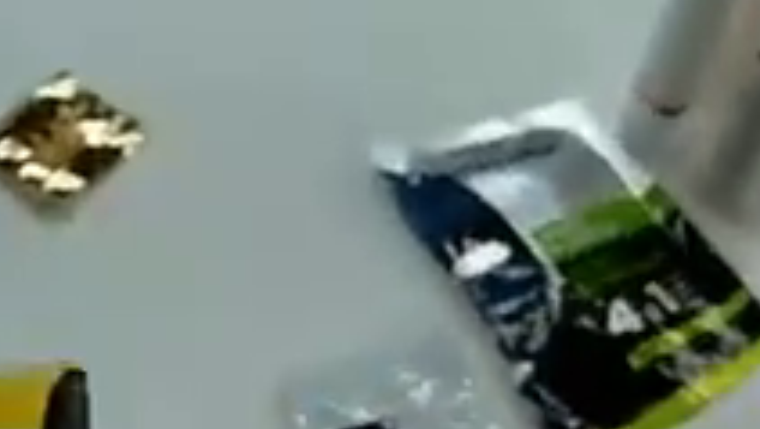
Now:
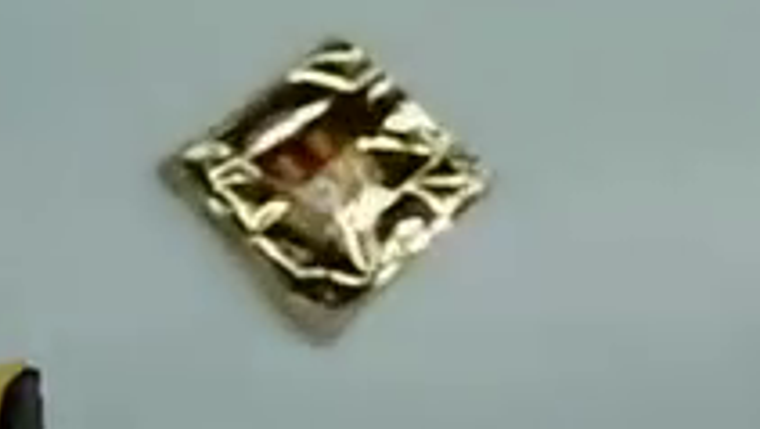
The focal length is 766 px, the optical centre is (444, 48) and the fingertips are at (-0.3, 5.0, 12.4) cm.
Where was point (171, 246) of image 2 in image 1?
out of view
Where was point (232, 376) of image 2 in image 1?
[5, 247]
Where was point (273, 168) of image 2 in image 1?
[24, 140]
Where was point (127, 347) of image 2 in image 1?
out of view
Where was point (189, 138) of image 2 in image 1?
out of view
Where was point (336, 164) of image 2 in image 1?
[61, 134]
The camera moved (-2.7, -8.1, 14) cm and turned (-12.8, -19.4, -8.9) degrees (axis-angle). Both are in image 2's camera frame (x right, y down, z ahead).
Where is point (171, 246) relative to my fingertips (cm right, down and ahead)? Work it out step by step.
Same point in image 1: out of view, so can't triangulate
Estimated depth ≈ 17.6 cm
Right of the camera ≈ -6.7 cm
Down from the camera ≈ 4.9 cm
From the fingertips = (right, down, depth) − fingertips = (-6.7, 4.9, 17.6) − (-0.3, 5.0, 12.4) = (-6.4, -0.1, 5.2) cm
Would closing now pinch that exact spot? no
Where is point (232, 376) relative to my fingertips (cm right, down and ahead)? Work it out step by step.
Same point in image 1: (5, 247)
Lens distortion: noticeable, but triangulation still works here
Corrected for the turn = (5, 247) rotated by (12.8, 19.4, 8.9) degrees = (300, 16)
Parallax in y = 16 − 376 = -360 px
Pixels from centre = 16 − 48 = -32 px
Depth = (focal length × move down − pixels from centre × move ahead) / parallax = (766 × (-8.1) − (-32) × 14) / (-360) = (-6204.6 − (-448)) / (-360) = -5756.6 / (-360) = 16.0 cm
Right of the camera ≈ -4.9 cm
Down from the camera ≈ 7.5 cm
From the fingertips = (right, down, depth) − fingertips = (-4.9, 7.5, 16.0) − (-0.3, 5.0, 12.4) = (-4.6, 2.5, 3.6) cm
Would closing now pinch that exact spot? no
